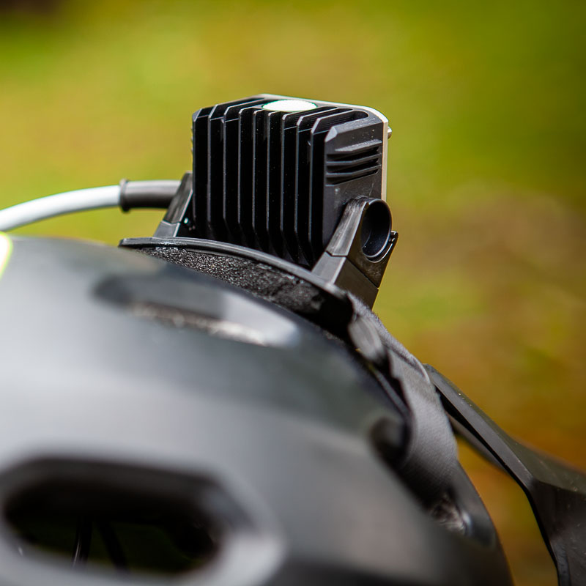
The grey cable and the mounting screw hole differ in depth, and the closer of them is the mounting screw hole.
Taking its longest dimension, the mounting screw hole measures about 0.012 m.
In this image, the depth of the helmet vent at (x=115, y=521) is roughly 0.209 m.
